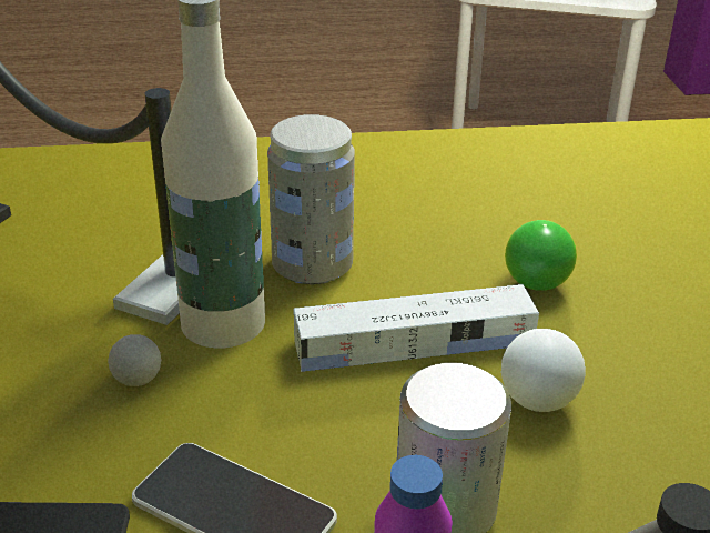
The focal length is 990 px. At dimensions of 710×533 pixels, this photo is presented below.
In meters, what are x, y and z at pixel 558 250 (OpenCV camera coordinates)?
(0.186, -0.015, 0.903)

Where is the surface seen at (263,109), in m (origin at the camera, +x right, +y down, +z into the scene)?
(-0.254, -0.436, 2.745)

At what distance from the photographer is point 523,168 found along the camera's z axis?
3.756 feet

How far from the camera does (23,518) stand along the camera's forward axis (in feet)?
2.282

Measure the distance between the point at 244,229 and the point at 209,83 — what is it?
0.412 feet

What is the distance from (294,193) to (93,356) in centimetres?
22.6

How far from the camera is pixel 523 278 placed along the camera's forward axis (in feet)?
3.012

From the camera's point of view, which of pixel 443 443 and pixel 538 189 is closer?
pixel 443 443

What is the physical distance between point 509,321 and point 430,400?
22.3cm

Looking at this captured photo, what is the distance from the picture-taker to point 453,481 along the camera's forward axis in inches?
25.58

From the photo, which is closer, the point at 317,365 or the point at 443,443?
the point at 443,443

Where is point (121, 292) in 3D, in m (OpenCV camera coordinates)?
(-0.214, 0.024, 0.907)

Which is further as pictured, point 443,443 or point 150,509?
point 150,509

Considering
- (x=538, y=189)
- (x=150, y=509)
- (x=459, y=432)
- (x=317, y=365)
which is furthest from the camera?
(x=538, y=189)

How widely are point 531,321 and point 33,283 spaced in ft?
1.538

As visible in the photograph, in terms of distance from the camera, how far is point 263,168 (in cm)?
113.6

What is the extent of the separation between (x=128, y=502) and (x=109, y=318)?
22.7 centimetres

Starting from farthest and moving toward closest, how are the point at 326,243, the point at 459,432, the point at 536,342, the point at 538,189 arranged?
the point at 538,189, the point at 326,243, the point at 536,342, the point at 459,432

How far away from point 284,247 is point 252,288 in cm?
8.8

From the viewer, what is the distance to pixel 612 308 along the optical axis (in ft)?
3.029

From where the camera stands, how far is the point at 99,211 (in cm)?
105.3

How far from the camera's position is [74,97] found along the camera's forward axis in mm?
2793

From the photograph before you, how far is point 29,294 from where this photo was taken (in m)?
0.928
